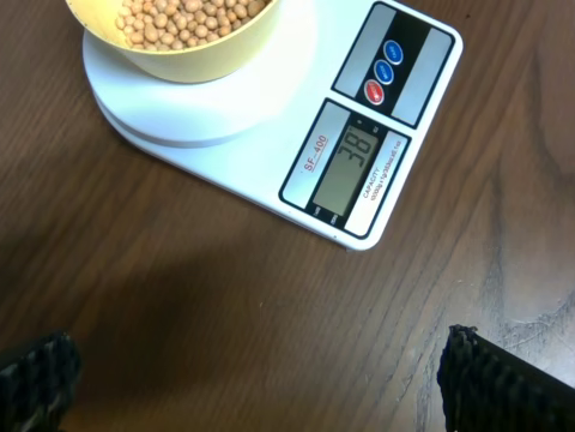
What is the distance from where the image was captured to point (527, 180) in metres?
0.24

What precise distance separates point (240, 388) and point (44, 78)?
24.9cm

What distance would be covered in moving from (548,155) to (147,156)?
9.72 inches

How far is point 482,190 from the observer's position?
0.24m

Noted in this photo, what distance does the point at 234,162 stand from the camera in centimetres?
22.3

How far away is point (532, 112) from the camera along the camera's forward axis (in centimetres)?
24.7

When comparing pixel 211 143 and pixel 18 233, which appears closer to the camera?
pixel 211 143

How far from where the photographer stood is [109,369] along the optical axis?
0.723 feet

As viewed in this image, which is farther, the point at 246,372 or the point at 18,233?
the point at 18,233

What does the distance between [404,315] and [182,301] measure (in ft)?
0.42

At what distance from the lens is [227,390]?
0.22 metres

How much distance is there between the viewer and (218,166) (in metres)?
0.22

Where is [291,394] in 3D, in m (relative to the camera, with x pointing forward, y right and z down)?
(0.215, 0.002, 0.099)

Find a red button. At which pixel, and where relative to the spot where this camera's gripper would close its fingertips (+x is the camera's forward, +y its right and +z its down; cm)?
(376, 89), offset (13.9, 6.0, -10.9)

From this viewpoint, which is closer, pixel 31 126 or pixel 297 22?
pixel 297 22

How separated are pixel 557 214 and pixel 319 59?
0.17 meters

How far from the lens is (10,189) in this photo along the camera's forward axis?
24.8 centimetres

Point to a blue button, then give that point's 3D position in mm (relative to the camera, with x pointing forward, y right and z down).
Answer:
(392, 52), at (239, 63, -99)

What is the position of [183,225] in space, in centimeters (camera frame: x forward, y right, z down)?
(23.8, -6.5, 0.6)
